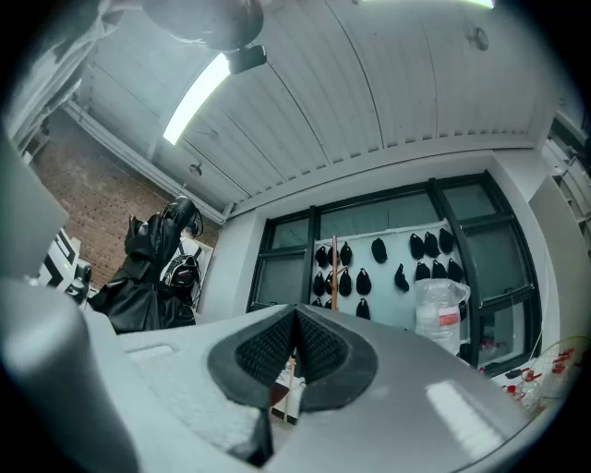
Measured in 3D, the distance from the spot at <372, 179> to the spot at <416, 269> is 112 cm.
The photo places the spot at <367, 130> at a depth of 126 cm.
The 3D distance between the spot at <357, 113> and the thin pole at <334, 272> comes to 160 cm.
